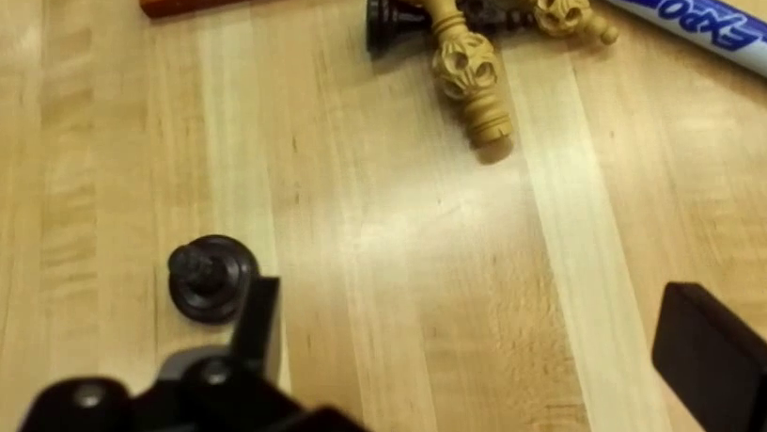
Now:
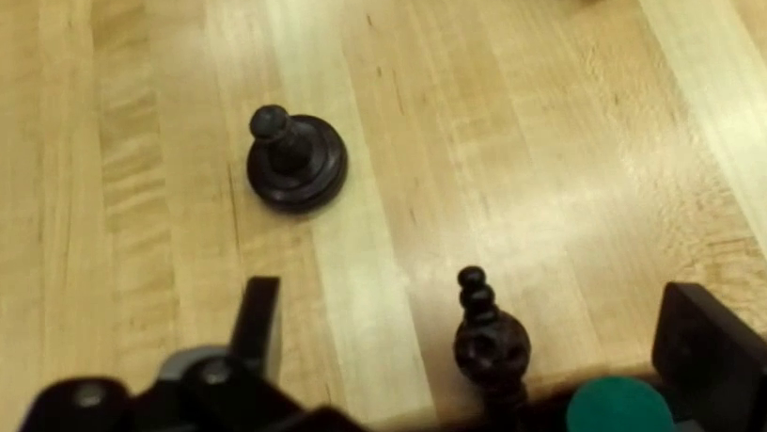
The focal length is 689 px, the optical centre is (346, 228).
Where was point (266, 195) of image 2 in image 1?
[184, 308]
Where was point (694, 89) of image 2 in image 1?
[559, 262]
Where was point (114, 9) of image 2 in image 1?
[63, 89]
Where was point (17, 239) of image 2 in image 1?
out of view
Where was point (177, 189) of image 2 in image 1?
[107, 284]
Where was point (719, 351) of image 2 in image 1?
on the gripper
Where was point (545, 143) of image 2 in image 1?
[429, 291]
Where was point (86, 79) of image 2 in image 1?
[32, 159]
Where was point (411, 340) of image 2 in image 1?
out of view
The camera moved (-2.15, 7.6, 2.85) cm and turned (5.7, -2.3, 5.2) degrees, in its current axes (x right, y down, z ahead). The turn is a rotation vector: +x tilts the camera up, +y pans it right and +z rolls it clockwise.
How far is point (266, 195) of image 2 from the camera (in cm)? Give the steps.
Same point in image 1: (184, 308)
Lens distortion: small
Without the rotation = (184, 308) rotated by (-5.7, 2.3, -5.2) degrees = (221, 391)
Parallax in y = 391 - 195 = 196 px
Pixels from centre = 391 - 228 = 163 px
Depth = (focal length * move down - pixels from centre * move ahead) / parallax = (689 * 7.6 - 163 * 2.85) / 196 = (5236.4 - 464.55) / 196 = 4771.85 / 196 = 24.3 cm
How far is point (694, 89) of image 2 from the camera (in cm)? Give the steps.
Same point in image 1: (559, 262)
Lens distortion: small
Without the rotation = (559, 262) rotated by (-5.7, 2.3, -5.2) degrees = (597, 311)
Parallax in y = 311 - 89 = 222 px
Pixels from centre = 311 - 228 = 83 px
Depth = (focal length * move down - pixels from centre * move ahead) / parallax = (689 * 7.6 - 83 * 2.85) / 222 = (5236.4 - 236.55) / 222 = 4999.85 / 222 = 22.5 cm
